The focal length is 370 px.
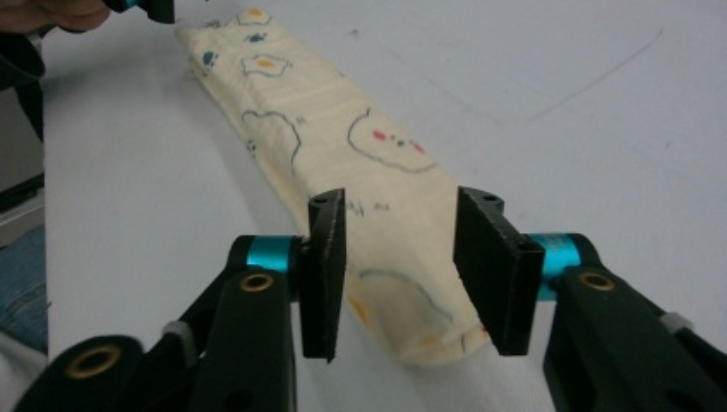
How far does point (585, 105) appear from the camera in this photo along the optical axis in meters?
0.210

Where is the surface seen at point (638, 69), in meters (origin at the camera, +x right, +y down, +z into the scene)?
(0.162, -0.080, 0.218)

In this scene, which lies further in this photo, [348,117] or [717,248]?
[348,117]

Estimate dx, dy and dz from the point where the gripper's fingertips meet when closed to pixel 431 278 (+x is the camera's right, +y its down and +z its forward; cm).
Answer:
(1.8, 2.3, 3.6)

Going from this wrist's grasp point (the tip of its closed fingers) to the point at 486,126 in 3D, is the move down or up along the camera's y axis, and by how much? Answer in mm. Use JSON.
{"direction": "up", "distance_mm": 52}

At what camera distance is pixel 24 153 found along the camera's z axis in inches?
53.83

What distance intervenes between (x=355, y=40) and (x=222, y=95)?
0.112 metres

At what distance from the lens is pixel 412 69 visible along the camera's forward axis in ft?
0.851

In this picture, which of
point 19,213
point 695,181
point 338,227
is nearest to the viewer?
point 338,227

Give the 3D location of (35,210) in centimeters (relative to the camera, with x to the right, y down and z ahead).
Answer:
(-108.4, 1.6, 122.3)

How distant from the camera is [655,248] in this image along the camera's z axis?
156 millimetres

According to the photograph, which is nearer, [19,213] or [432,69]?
[432,69]

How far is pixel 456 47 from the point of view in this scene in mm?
264

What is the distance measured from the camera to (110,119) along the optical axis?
0.987ft

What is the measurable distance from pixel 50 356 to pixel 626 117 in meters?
0.323

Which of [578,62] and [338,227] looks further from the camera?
[578,62]

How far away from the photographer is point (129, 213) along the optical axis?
0.761 ft

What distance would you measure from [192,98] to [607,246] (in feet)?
0.962

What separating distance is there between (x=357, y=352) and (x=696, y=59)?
0.819 ft

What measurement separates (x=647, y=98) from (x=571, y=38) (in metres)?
0.069

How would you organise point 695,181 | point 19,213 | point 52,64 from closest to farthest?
point 695,181
point 52,64
point 19,213

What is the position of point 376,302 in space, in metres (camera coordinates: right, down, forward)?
(0.005, 0.039, 0.151)

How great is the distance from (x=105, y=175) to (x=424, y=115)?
223 mm

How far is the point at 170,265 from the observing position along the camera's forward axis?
20.2 cm

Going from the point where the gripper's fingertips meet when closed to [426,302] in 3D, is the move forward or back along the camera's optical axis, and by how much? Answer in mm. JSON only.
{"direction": "forward", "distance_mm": 28}

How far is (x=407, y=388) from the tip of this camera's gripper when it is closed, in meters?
0.072

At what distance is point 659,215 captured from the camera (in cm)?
16.4
